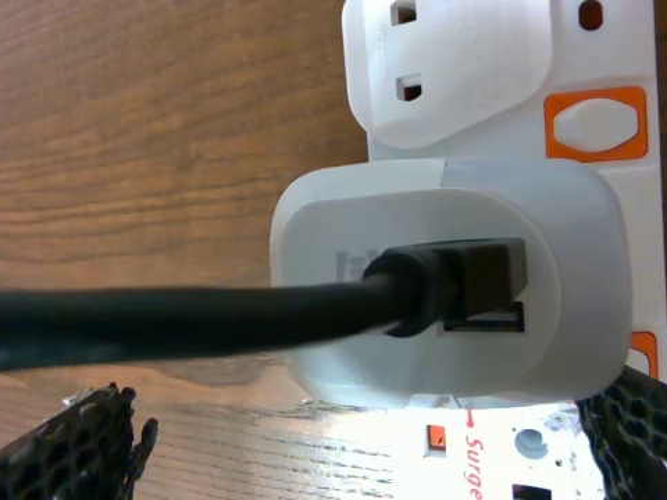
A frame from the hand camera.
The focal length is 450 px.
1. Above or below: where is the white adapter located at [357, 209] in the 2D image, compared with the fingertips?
above
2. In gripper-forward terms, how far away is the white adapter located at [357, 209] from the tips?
0.007 m
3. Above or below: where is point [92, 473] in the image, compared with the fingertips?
below
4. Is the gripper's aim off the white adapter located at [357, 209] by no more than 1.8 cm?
no
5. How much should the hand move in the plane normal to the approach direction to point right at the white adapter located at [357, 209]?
0.004 m to the right / 0.043 m up
